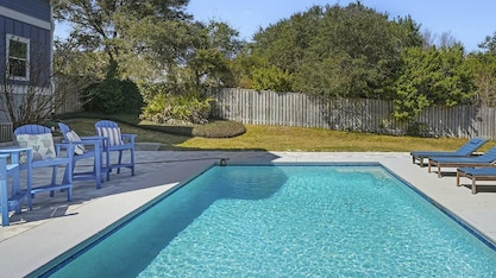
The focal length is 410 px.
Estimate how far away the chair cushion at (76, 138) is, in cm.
613.3
